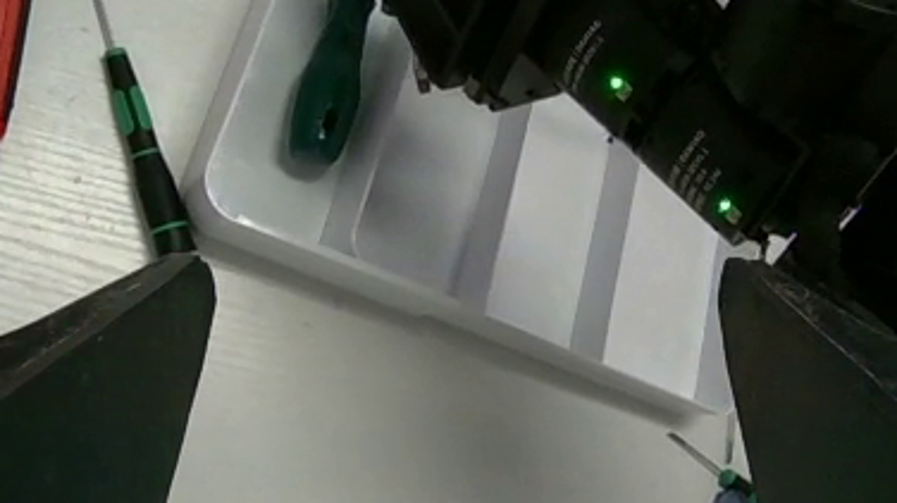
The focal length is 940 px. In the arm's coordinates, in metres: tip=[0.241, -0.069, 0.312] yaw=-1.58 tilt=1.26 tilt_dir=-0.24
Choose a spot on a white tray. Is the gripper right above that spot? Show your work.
White tray: at (521, 230)
Where the gripper would land: (58, 391)
Gap right in the image ≈ 0.228 m
Gap up in the image ≈ 0.100 m
Image right, in the arm's axes = (cos(yaw), sin(yaw)) = (cos(-1.58), sin(-1.58)) = (-0.009, -1.000)
Image up, in the arm's axes = (-sin(yaw), cos(yaw)) = (1.000, -0.009)
Move = gap right · image right + gap up · image up = 0.228 · (-0.009, -1.000) + 0.100 · (1.000, -0.009) = (0.098, -0.229) m
Target = tip + move = (0.241, -0.069) + (0.098, -0.229) = (0.339, -0.298) m
Length of the move = √(0.098² + (-0.229)²) = 0.249 m
Lined up (within 0.02 m)? 0.249 ≥ 0.02, so no
